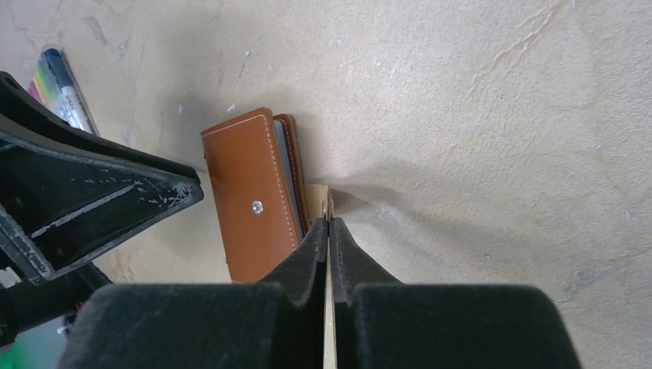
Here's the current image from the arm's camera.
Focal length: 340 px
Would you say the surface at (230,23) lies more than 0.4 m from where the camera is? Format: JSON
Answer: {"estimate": false}
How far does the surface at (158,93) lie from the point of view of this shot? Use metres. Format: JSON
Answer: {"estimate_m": 0.254}
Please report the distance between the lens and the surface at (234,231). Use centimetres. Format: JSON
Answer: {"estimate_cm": 20.7}
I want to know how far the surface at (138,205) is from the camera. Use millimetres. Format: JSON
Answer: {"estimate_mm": 180}
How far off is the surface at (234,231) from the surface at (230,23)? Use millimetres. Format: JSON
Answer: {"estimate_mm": 127}
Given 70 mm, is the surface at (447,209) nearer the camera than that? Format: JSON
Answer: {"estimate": false}
